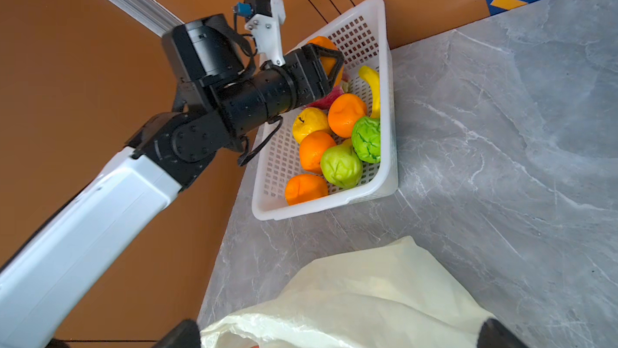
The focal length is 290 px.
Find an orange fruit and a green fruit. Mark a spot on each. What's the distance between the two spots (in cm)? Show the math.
Orange fruit: pixel (317, 141), depth ~ 52.1 cm
Green fruit: pixel (366, 136), depth ~ 45.1 cm
Offset in the image plane ~ 8.1 cm
Depth offset = 52.1 - 45.1 = 7.0 cm
Total distance = sqrt(offset in the image plane**2 + depth offset**2) = sqrt(8.1**2 + 7.0**2) = 10.7 cm
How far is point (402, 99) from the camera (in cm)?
52.7
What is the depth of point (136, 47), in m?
0.64
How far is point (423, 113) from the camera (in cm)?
48.8
